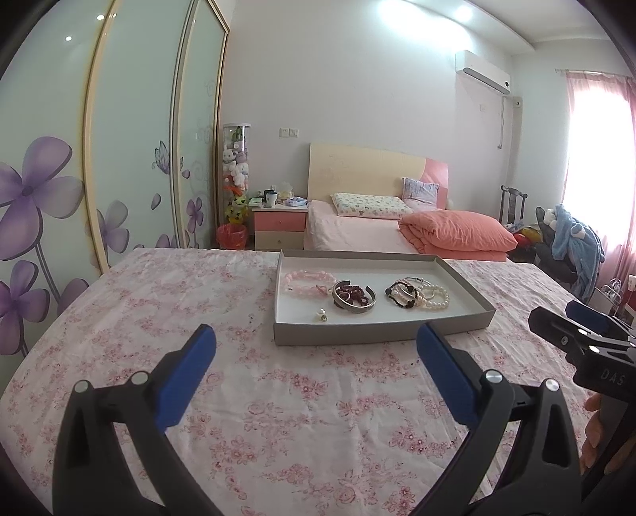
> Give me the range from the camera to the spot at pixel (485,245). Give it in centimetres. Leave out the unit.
119.3
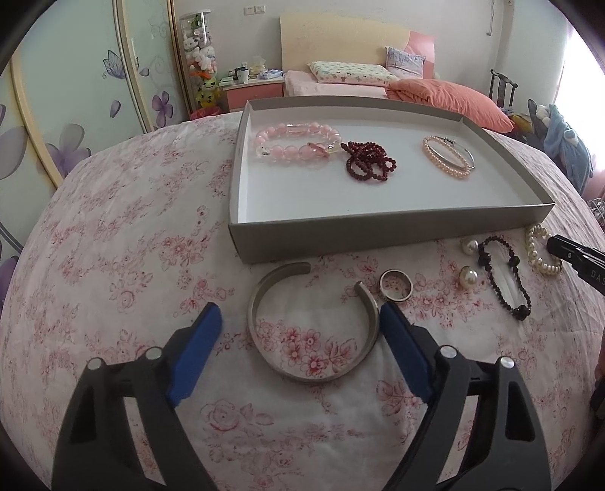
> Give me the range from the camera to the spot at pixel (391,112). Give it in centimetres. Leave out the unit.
25.5
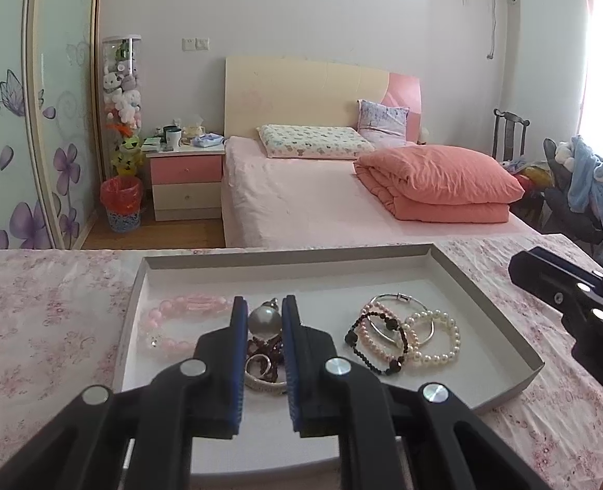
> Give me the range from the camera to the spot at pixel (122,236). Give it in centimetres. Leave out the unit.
164.9
